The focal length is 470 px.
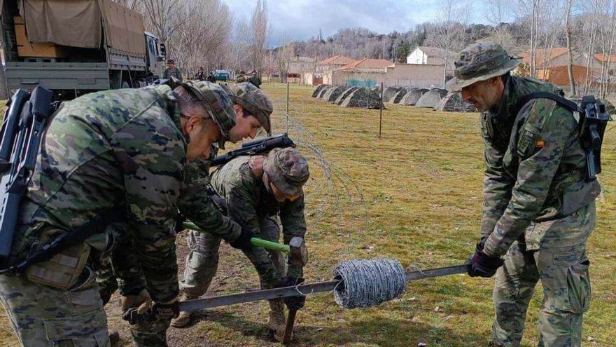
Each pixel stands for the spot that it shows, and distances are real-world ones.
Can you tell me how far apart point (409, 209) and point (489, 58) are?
5.07 meters

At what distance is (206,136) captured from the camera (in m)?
2.45

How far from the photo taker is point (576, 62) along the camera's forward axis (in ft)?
187

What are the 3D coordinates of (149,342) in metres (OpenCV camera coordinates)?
(-1.09, 1.16, 3.23)

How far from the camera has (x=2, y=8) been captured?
1273 cm

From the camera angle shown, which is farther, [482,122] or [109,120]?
[482,122]

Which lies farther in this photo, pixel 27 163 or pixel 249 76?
pixel 249 76

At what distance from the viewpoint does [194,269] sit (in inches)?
166

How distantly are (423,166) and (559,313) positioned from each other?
28.5 feet

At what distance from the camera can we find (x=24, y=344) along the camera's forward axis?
7.54ft

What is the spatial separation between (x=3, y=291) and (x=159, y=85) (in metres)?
1.27

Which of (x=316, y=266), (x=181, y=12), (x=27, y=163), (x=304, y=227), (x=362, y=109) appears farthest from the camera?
(x=181, y=12)

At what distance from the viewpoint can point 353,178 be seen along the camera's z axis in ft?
33.2

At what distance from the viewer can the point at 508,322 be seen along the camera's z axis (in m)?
3.75

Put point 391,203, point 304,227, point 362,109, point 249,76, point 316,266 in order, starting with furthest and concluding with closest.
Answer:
point 362,109
point 249,76
point 391,203
point 316,266
point 304,227

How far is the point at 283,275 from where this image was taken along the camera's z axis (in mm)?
4301

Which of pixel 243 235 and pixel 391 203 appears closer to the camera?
pixel 243 235

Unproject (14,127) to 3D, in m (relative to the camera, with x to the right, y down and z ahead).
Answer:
(-1.44, -0.22, 2.30)

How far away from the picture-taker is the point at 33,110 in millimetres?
2195

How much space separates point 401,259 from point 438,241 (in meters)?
0.95

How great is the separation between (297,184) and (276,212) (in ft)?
2.28

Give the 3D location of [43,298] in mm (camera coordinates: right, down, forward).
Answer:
(-1262, 598, 2240)

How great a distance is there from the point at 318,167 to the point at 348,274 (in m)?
7.41
